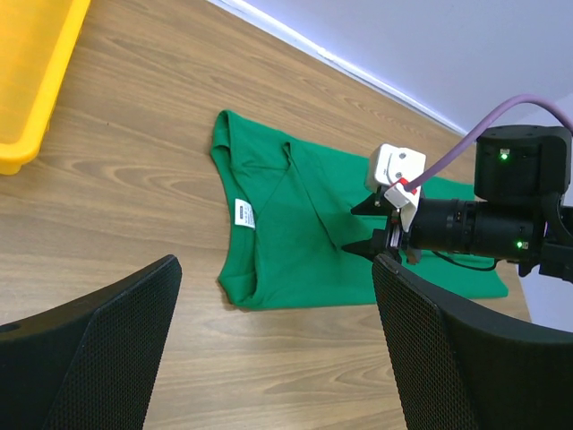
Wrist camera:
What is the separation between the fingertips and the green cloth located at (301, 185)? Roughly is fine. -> ~0.34 meters.
